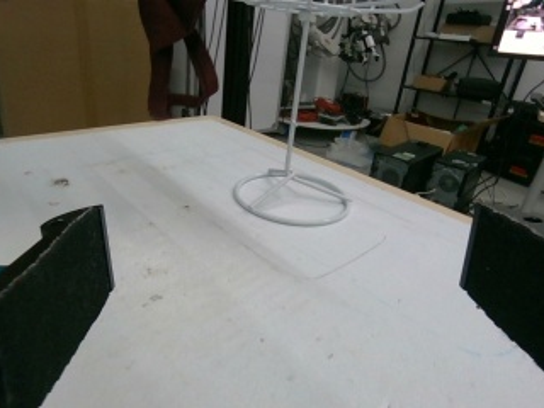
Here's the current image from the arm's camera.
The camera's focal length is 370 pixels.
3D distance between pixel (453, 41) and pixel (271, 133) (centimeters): 154
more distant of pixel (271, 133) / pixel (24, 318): pixel (271, 133)
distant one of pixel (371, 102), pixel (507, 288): pixel (371, 102)
